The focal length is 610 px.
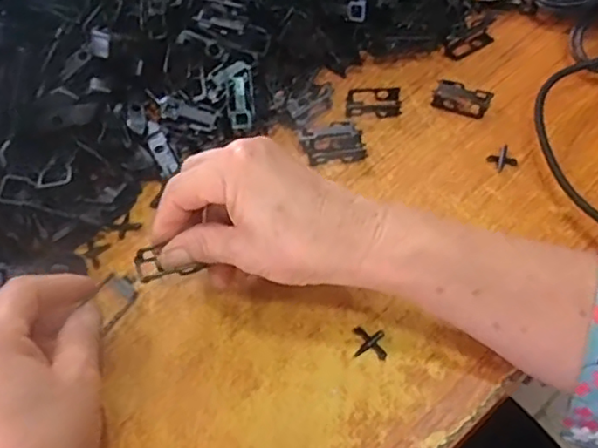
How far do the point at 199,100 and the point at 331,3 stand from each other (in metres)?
0.130

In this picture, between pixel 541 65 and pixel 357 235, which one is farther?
pixel 541 65

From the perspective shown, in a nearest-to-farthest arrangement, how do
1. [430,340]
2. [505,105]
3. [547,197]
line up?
[430,340] < [547,197] < [505,105]

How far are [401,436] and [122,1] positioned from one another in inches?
14.45

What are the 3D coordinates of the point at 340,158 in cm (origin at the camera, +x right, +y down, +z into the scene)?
(2.8, -4.6, 42.3)

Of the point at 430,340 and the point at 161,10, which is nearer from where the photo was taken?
the point at 430,340

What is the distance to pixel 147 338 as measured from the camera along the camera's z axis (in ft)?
1.192

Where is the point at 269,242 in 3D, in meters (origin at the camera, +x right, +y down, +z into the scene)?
(-0.015, 0.009, 0.305)

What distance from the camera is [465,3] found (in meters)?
0.480

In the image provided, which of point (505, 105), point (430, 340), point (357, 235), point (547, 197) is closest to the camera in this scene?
point (357, 235)

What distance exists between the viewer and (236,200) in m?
0.309

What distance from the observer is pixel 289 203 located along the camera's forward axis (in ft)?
0.986

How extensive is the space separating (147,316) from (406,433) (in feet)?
0.546

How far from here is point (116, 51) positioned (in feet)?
1.481

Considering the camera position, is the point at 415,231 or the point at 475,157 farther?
the point at 475,157

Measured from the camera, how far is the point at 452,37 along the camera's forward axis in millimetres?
463

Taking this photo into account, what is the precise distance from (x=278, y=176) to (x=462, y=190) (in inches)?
5.87

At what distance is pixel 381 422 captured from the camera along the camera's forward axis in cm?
32.2

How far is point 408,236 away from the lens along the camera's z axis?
303mm

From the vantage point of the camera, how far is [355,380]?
33.5cm

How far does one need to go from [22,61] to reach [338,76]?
22.9cm

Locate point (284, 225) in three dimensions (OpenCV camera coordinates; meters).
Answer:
(-0.007, 0.001, 0.301)

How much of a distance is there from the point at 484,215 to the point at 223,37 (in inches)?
8.74
